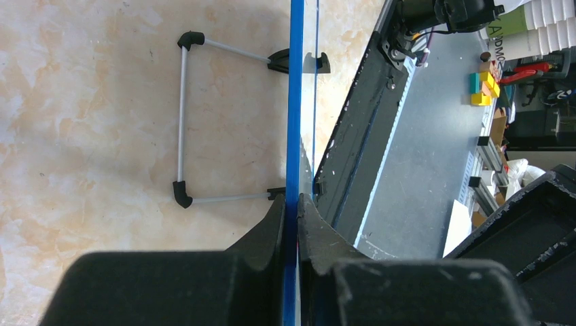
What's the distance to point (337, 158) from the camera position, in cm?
41.0 cm

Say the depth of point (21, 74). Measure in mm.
192 mm

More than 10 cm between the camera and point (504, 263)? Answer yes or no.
yes

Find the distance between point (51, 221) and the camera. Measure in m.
0.205 m

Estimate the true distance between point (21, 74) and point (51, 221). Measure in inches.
4.0 in

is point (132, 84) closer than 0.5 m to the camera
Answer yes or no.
yes

